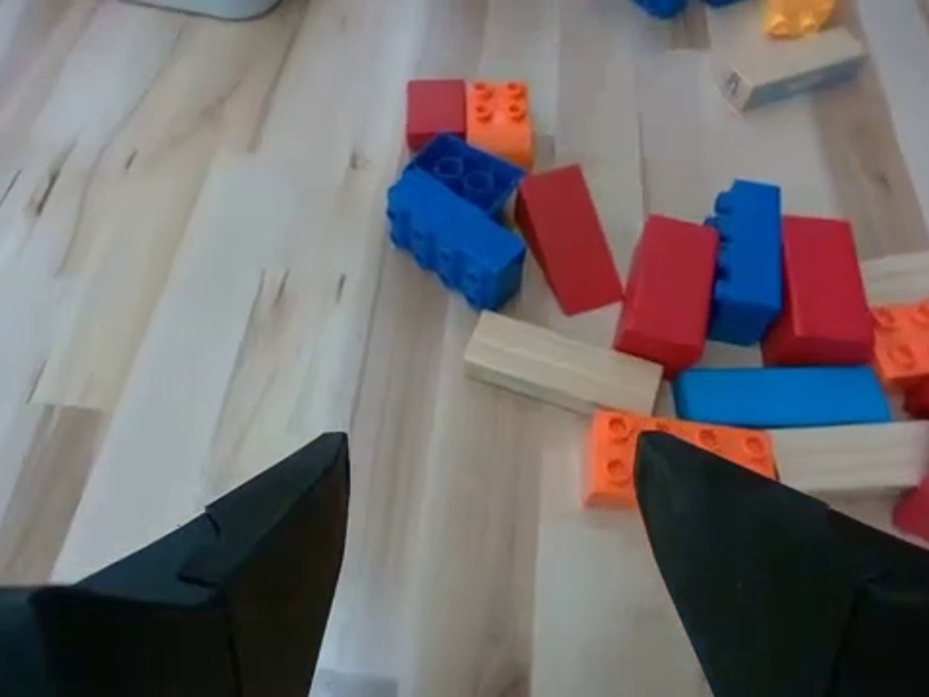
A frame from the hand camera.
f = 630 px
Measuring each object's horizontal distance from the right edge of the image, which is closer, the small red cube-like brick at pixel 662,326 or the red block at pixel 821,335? the red block
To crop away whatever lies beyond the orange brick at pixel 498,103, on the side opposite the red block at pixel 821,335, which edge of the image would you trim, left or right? left
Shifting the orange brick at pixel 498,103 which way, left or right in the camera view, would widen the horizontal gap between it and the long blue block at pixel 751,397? left
